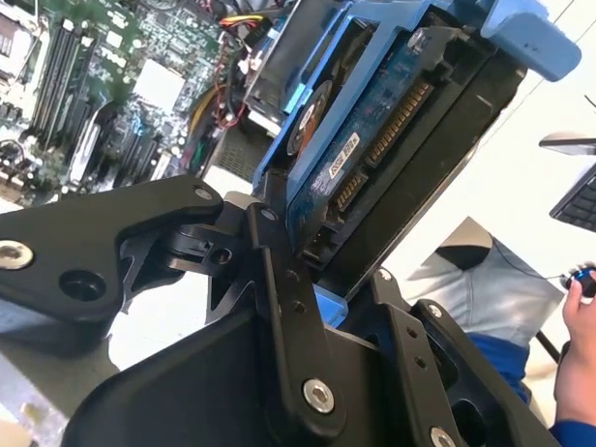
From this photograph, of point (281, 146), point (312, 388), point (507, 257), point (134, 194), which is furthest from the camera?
point (507, 257)

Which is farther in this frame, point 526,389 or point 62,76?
point 526,389

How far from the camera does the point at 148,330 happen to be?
43.2cm

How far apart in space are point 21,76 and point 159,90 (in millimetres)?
153

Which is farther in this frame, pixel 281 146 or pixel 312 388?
pixel 281 146

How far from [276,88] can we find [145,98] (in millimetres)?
184

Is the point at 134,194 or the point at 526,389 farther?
the point at 526,389

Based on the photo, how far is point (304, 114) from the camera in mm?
175

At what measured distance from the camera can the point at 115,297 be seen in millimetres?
67

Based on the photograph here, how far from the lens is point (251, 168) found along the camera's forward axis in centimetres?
37.1

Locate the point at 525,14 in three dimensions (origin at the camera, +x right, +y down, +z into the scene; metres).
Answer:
(0.047, -0.043, 0.078)

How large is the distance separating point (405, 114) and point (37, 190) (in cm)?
53.6

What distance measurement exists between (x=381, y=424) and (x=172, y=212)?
0.066m

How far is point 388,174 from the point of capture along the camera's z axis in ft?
0.337

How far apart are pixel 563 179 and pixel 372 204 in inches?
27.12

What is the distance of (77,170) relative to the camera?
417mm

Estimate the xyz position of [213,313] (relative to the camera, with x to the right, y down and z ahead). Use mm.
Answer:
(-24, 25, 107)

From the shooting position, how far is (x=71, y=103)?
442 mm

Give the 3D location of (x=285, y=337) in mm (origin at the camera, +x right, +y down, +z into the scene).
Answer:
(-2, 22, 74)

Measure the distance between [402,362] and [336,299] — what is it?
0.037m

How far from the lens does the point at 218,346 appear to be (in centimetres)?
7.4

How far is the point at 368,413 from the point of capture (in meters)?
0.077

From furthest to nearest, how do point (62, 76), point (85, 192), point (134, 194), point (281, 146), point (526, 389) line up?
point (526, 389)
point (85, 192)
point (62, 76)
point (281, 146)
point (134, 194)
